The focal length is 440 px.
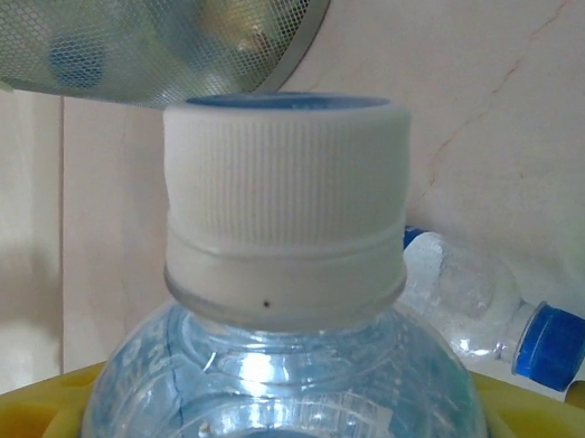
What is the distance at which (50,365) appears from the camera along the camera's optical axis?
651 millimetres

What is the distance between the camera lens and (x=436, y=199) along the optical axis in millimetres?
237

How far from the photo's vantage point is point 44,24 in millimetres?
198

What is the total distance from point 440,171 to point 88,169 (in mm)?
467

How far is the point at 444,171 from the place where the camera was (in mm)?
235

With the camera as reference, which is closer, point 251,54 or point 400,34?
point 400,34

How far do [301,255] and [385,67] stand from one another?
22.3 cm

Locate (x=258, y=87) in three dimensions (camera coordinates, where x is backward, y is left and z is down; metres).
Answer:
(-0.313, 0.024, -0.093)

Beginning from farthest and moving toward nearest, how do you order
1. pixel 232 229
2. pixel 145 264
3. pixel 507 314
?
pixel 145 264, pixel 507 314, pixel 232 229

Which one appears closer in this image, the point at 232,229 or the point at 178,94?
the point at 232,229

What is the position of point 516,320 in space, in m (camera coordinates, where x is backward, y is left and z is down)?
(-0.176, -0.089, 0.040)

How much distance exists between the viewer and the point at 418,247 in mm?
205

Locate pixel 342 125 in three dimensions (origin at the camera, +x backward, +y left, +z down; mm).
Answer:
(-67, -8, -14)

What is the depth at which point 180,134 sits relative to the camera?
6.7 cm

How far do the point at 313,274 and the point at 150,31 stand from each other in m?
0.209

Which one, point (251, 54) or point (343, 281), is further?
point (251, 54)

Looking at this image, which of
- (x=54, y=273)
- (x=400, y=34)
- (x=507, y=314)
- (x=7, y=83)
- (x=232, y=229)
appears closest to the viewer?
(x=232, y=229)

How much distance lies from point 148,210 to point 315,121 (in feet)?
1.348

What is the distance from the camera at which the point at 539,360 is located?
16.6 centimetres

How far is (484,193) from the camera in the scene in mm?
221

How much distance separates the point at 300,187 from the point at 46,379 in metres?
0.060

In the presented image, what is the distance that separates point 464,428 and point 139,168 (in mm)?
444

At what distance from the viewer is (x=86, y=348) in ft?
1.792
